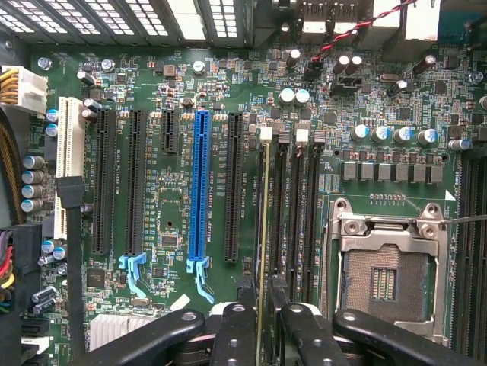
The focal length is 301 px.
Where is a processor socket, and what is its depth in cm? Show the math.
Location: (384, 278)
Opposite edges: (324, 267), (446, 274)
Size in the image = √((446 − 324)² + (274 − 267)²) = 122 px
Actual size ≈ 7.6 cm
Depth = focal length × actual size / size in the image = 301 × 7.6 / 122 = 18.8 cm
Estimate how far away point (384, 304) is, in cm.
18.3
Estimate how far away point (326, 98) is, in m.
0.186
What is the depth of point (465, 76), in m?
0.183
